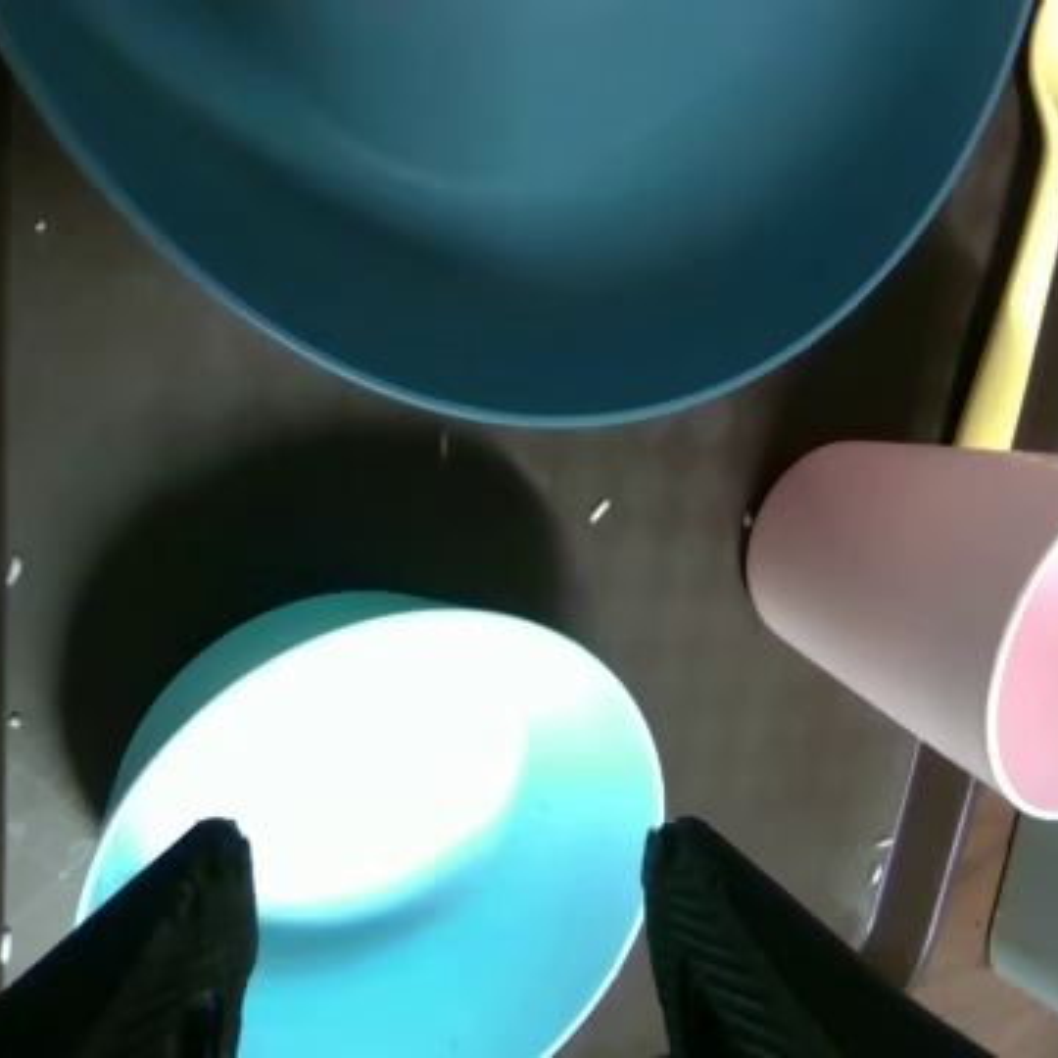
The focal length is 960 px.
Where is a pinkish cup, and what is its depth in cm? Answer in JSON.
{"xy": [1000, 586], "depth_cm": 17.9}
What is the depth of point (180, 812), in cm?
20.0
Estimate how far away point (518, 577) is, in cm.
22.8
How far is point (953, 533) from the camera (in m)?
0.194
